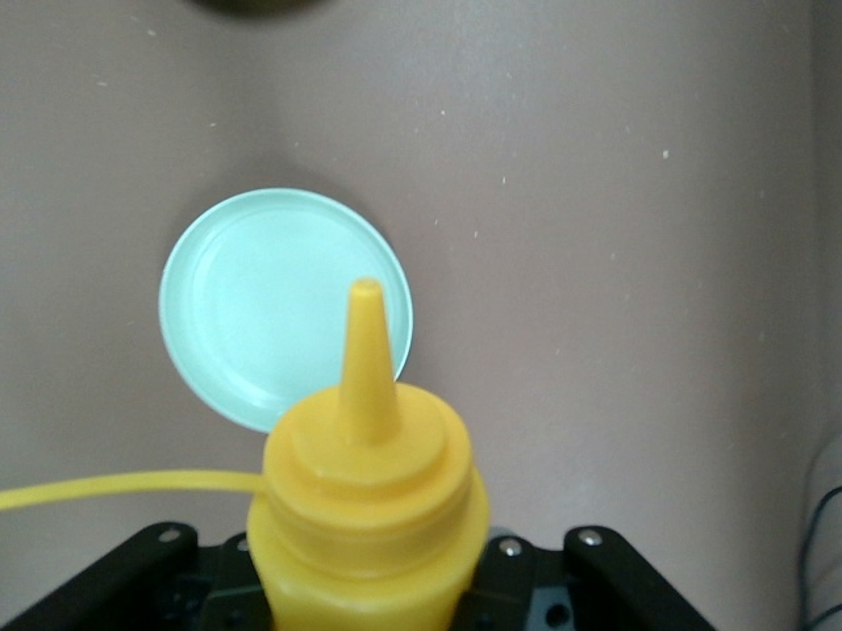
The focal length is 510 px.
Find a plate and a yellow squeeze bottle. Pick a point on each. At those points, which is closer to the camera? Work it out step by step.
Plate: pixel (261, 272), depth ~ 41.1 cm
Yellow squeeze bottle: pixel (370, 515), depth ~ 9.8 cm
Compare the depths: 9.8 < 41.1
Closer to the camera: yellow squeeze bottle
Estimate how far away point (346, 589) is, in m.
0.10
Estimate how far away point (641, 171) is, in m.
0.40
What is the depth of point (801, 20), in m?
0.37
